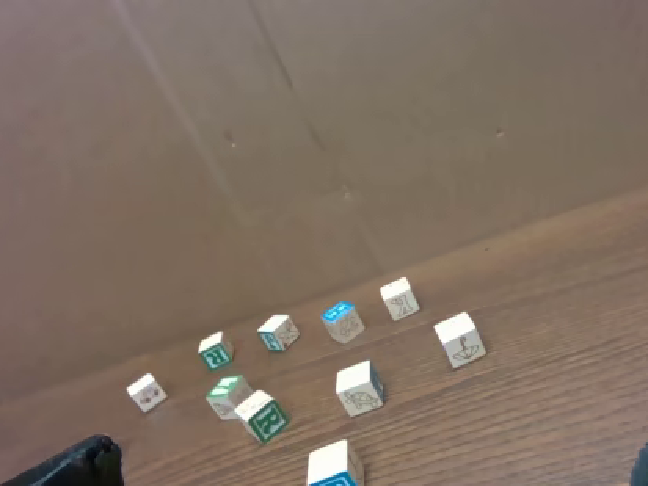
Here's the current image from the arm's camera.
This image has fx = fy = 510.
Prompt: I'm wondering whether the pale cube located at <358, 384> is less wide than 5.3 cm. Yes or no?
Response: yes

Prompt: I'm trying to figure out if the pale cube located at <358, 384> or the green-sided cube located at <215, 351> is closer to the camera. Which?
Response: the pale cube

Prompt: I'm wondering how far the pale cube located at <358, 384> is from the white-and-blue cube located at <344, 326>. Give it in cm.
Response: 12.9 cm

